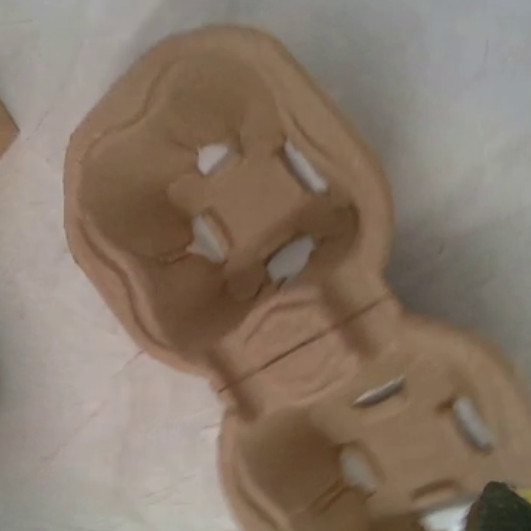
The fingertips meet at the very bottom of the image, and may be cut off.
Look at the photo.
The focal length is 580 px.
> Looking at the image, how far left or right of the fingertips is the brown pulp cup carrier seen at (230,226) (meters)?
Right 0.016 meters.
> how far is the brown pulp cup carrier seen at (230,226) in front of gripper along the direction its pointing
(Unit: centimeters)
15.7 centimeters.
